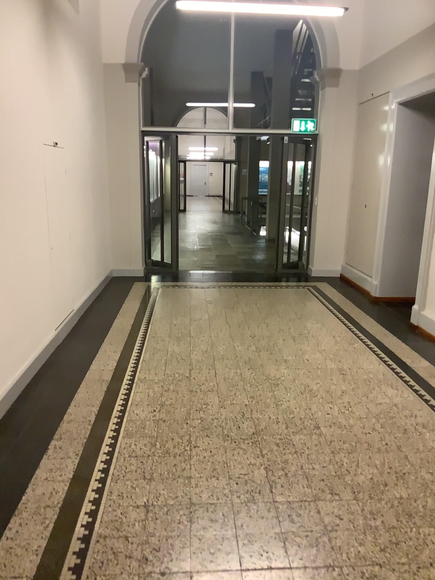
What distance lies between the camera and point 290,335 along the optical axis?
15.3ft

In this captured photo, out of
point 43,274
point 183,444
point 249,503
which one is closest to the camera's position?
point 249,503

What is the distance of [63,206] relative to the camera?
4.50 metres

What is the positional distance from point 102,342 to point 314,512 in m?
2.68

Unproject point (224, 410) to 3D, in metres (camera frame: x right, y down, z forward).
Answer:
(0.05, 0.83, 3.17)

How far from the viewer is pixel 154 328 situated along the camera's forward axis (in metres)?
4.78

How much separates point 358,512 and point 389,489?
0.88 feet

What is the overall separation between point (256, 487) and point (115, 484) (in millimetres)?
698

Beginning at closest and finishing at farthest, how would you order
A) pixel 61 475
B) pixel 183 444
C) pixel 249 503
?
pixel 249 503, pixel 61 475, pixel 183 444

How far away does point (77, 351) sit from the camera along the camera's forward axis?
4.15 meters

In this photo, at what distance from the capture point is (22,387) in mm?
3393

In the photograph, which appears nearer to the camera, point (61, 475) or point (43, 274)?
point (61, 475)

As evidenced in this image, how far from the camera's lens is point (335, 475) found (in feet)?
8.19

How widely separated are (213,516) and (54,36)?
4.02 metres

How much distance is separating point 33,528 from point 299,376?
2.21 m

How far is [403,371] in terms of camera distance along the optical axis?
388cm

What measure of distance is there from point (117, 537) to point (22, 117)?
110 inches

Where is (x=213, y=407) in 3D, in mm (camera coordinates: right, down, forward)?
(-24, 825, 3195)

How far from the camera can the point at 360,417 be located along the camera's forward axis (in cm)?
312

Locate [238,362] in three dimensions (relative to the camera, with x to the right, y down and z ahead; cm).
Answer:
(18, 65, 397)

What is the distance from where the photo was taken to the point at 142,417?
3066mm
